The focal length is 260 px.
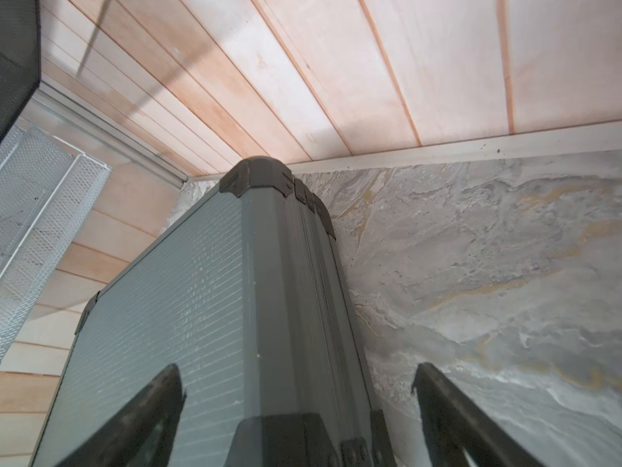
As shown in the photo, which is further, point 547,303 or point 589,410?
point 547,303

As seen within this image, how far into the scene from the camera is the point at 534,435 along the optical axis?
12.4 centimetres

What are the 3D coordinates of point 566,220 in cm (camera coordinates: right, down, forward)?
(13.9, -0.7, 14.7)

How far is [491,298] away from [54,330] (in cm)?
69.0

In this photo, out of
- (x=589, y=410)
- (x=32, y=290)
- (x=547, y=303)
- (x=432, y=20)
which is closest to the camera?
(x=589, y=410)

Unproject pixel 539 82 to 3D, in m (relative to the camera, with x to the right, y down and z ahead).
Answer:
(0.143, -0.089, 0.169)

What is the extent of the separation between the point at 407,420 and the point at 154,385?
14.1 cm

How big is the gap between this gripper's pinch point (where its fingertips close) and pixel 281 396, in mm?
12

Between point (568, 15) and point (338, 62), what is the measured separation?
13.5 cm

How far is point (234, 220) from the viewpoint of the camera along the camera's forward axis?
0.541ft

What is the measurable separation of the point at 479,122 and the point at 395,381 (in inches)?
7.39

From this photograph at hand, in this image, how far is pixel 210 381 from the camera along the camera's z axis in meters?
0.121

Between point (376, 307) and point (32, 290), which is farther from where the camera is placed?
point (32, 290)

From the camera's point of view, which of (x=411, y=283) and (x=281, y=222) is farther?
(x=411, y=283)

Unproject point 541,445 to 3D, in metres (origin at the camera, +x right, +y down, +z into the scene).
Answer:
(0.103, 0.089, 0.122)

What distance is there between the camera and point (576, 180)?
0.153 m

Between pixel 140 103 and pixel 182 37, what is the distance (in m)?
0.192

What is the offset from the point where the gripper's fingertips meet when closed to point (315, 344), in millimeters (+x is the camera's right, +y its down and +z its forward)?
(5, -1, 28)

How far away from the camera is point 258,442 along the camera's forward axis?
92mm

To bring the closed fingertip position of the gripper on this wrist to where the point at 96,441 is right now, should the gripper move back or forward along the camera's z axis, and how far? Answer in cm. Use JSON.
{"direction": "back", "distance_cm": 3.4}

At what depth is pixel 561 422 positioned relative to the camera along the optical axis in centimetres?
12.1

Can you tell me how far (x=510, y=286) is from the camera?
150mm

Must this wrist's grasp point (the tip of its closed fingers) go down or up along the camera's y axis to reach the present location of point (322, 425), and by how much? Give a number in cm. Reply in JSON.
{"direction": "down", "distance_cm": 1.9}

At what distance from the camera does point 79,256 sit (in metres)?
0.484

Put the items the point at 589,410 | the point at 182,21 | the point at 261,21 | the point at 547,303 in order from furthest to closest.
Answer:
the point at 182,21 > the point at 261,21 > the point at 547,303 > the point at 589,410

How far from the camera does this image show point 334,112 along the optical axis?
25.9 cm

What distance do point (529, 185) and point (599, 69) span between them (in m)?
0.065
